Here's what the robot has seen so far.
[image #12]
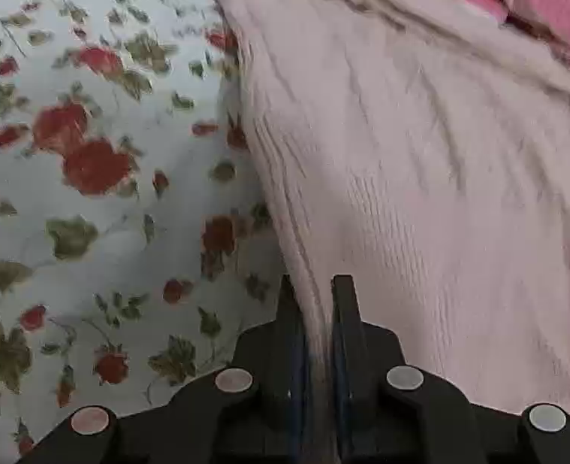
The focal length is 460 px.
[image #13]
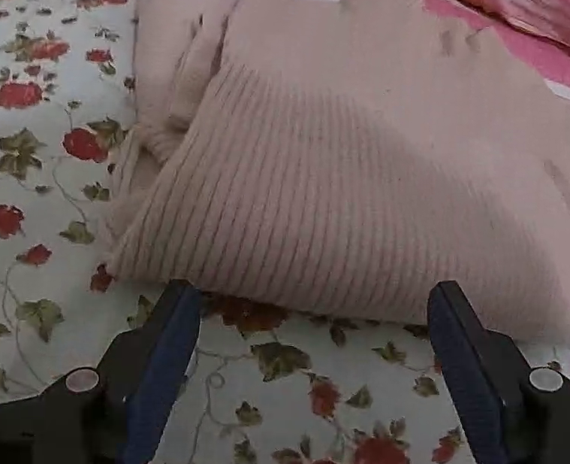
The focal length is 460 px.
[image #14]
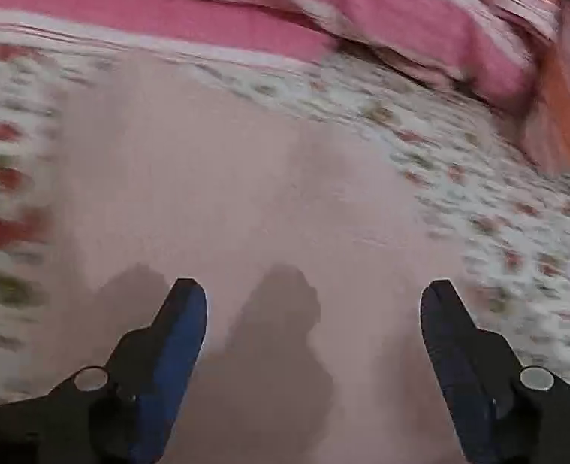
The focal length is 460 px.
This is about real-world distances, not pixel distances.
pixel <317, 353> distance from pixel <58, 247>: 13.4 cm
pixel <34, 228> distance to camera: 20.5 cm
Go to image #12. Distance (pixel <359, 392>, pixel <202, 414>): 2.7 cm
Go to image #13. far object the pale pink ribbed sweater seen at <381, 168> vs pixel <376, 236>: The pale pink ribbed sweater seen at <381, 168>
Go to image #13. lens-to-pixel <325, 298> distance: 13.7 cm
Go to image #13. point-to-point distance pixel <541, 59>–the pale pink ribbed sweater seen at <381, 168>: 33.3 cm
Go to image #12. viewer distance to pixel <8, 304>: 12.1 cm
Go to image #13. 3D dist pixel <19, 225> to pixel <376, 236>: 11.6 cm
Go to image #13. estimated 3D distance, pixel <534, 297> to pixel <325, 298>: 7.7 cm
